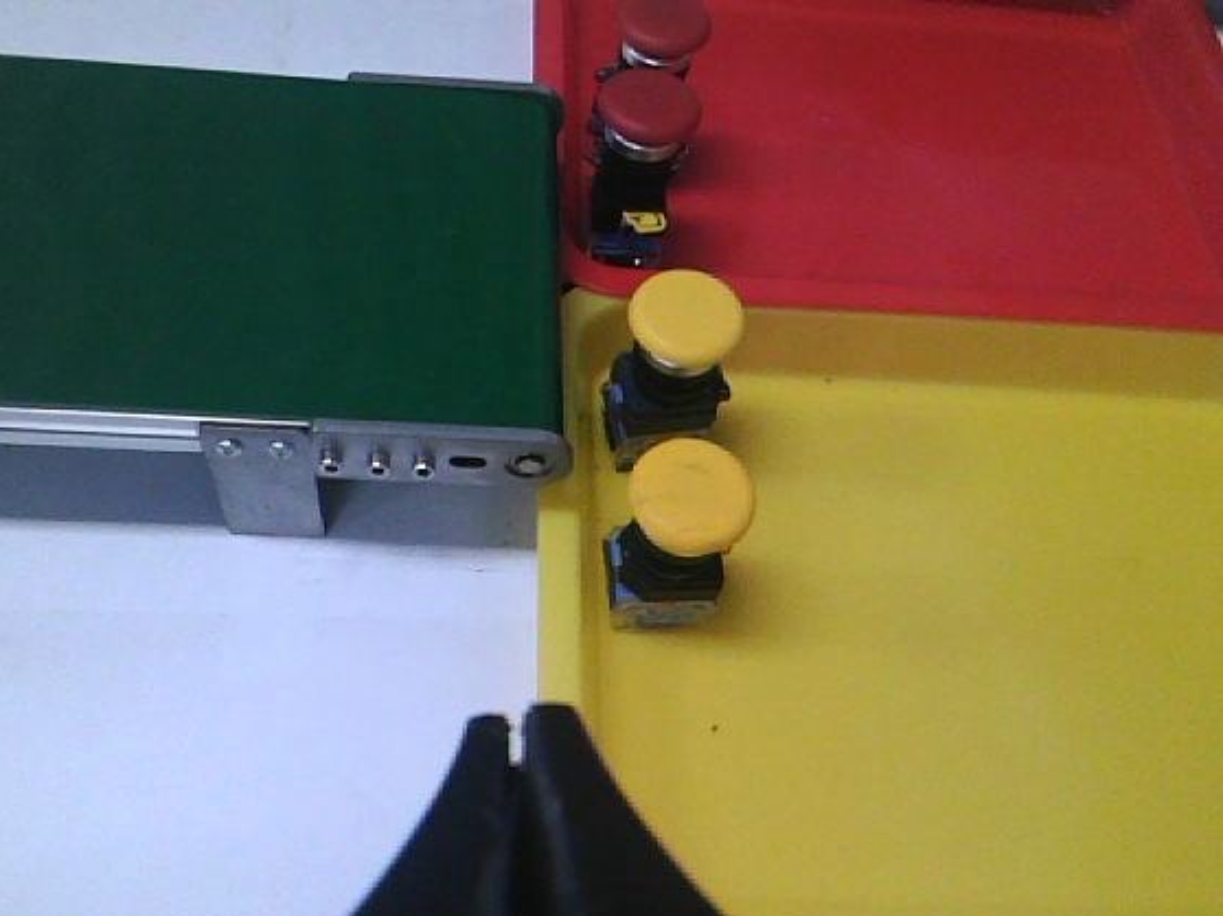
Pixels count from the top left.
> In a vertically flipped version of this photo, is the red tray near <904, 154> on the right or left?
Right
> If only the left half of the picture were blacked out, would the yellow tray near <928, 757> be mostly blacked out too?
No
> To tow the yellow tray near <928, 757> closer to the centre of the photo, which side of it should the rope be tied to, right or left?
Left
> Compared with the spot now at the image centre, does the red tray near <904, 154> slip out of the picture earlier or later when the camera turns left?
Earlier
